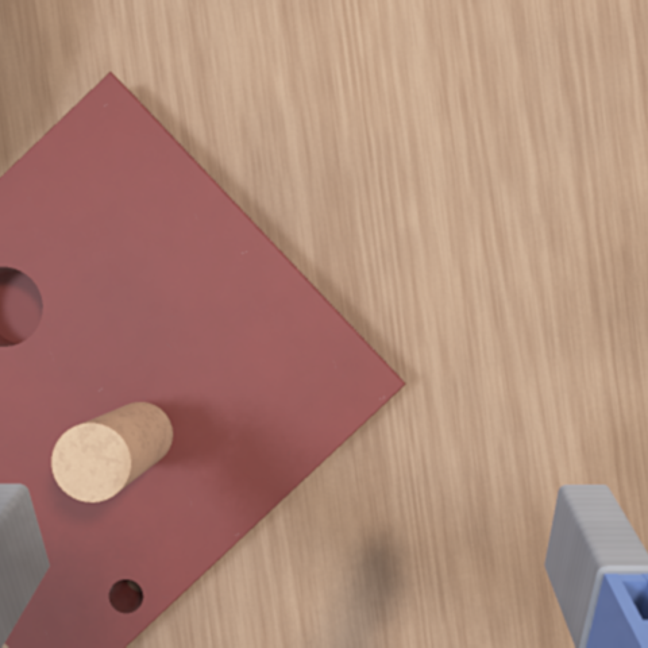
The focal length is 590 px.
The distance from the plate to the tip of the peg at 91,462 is 32 mm.
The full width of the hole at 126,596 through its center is 10 mm.
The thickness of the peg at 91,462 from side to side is 19 mm.
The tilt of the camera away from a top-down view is 3 degrees.
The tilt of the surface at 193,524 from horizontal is 0 degrees.
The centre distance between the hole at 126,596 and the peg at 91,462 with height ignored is 47 mm.
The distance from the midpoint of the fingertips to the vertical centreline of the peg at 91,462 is 51 mm.
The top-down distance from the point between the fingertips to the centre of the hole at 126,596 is 70 mm.
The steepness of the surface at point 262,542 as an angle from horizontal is 0 degrees.
